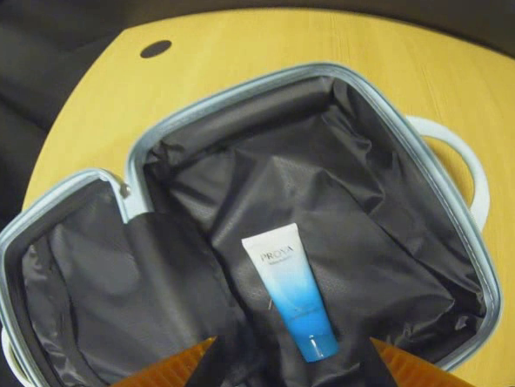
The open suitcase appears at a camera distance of 7 inches.
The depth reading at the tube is 9 inches.
